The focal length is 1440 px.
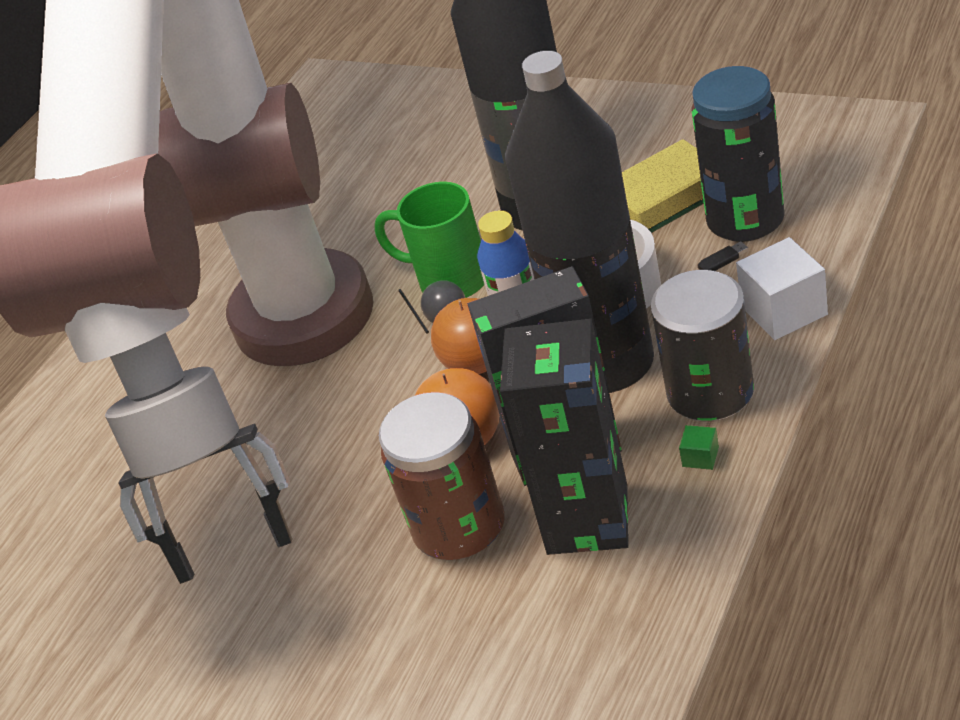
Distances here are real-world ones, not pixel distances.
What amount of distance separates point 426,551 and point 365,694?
12.9 centimetres

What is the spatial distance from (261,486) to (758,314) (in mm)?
479

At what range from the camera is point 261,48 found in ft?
10.208

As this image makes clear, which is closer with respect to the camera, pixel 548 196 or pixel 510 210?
pixel 548 196

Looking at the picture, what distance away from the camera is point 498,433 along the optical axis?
4.076ft

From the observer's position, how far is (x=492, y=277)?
128.7 centimetres

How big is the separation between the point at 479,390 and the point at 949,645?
2.703ft

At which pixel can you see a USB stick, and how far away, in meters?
[722,257], 1.335 meters

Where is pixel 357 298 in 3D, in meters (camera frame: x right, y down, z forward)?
(-0.116, -0.058, 1.363)

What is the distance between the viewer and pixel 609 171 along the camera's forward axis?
110.9cm

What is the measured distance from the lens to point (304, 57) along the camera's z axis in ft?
9.987

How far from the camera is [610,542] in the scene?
1.118 meters

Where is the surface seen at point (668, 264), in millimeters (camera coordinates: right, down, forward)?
(178, -90, 1355)

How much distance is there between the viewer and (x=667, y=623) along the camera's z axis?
3.493 feet

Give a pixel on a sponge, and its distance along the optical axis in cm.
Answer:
(664,186), 138.9 cm

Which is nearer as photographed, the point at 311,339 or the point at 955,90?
the point at 311,339

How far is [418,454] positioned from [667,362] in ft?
0.762

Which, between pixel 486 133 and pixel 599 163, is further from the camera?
pixel 486 133

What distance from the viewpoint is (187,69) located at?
118.9cm
